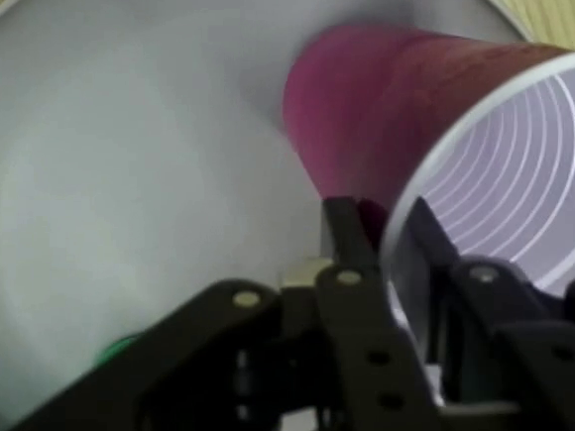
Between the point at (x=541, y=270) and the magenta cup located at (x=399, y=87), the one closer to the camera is the magenta cup located at (x=399, y=87).
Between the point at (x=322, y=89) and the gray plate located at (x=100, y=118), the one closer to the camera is the point at (x=322, y=89).
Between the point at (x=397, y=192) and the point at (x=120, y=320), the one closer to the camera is the point at (x=397, y=192).
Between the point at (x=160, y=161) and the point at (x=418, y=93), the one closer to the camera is the point at (x=418, y=93).
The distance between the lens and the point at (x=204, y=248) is 29.1 cm.
